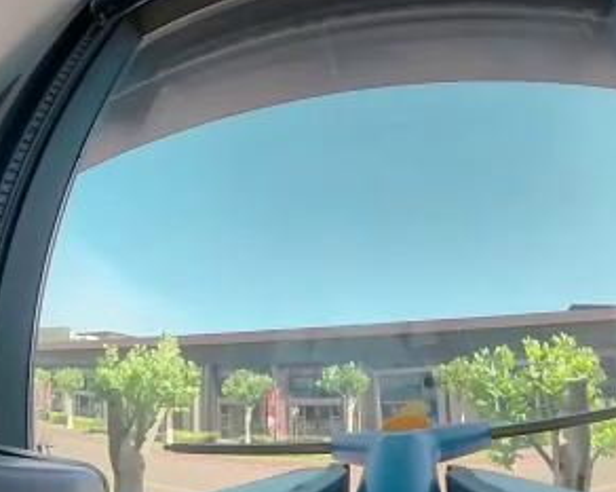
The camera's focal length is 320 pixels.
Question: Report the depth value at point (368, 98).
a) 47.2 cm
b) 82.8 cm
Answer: a

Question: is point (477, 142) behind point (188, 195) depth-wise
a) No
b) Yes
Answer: a

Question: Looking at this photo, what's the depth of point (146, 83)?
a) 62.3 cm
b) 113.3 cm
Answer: a

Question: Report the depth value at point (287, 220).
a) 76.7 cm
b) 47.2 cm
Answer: b

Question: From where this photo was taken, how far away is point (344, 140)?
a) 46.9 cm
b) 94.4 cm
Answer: a

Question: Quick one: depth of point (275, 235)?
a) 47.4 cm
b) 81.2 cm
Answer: a

